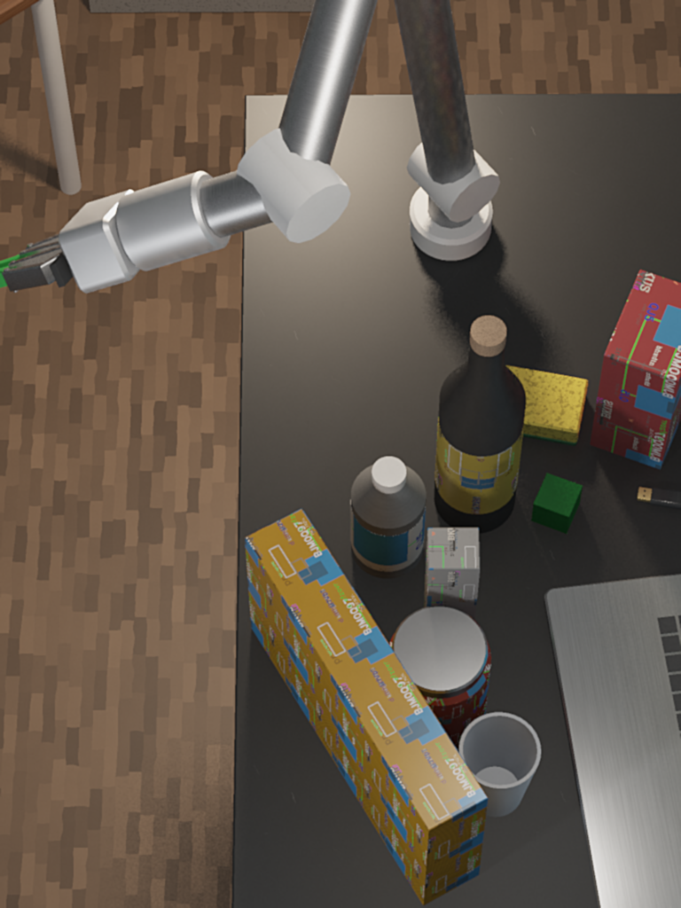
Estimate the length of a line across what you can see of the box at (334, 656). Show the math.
True size: about 35.3 cm
Edges: (257, 531), (471, 878)
Size in pixels = sqrt((471 - 257)^2 + (878 - 531)^2) = 408 px
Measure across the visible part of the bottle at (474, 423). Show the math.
True size: about 7.4 cm
Edges: (438, 421), (523, 427)
Size in pixels = sqrt((523 - 438)^2 + (427 - 421)^2) = 85 px
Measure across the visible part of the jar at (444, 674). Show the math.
True size: about 7.1 cm
Edges: (420, 690), (488, 646)
Size in pixels = sqrt((488 - 420)^2 + (690 - 646)^2) = 81 px
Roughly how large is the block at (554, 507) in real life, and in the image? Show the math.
True size: about 4.7 cm
Edges: (548, 526), (565, 479)
Size in pixels = sqrt((565 - 548)^2 + (526 - 479)^2) = 50 px
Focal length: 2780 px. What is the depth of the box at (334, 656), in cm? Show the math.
Distance from the camera = focal length * true size / size in pixels = 2780 * 35.3 / 408 = 240.5 cm
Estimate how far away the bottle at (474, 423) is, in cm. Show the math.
Distance from the camera = focal length * true size / size in pixels = 2780 * 7.4 / 85 = 242.0 cm
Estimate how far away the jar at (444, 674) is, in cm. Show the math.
Distance from the camera = focal length * true size / size in pixels = 2780 * 7.1 / 81 = 243.7 cm
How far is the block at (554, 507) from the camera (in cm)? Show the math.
Distance from the camera = focal length * true size / size in pixels = 2780 * 4.7 / 50 = 261.3 cm
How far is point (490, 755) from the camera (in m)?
2.440
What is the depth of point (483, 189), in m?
2.637
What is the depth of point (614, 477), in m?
2.599
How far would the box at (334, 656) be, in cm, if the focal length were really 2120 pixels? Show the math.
Distance from the camera = focal length * true size / size in pixels = 2120 * 35.3 / 408 = 183.4 cm
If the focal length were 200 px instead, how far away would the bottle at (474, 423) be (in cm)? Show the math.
Distance from the camera = focal length * true size / size in pixels = 200 * 7.4 / 85 = 17.4 cm
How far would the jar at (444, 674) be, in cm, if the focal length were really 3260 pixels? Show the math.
Distance from the camera = focal length * true size / size in pixels = 3260 * 7.1 / 81 = 285.8 cm
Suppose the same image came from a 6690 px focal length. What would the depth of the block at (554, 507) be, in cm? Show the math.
Distance from the camera = focal length * true size / size in pixels = 6690 * 4.7 / 50 = 628.9 cm
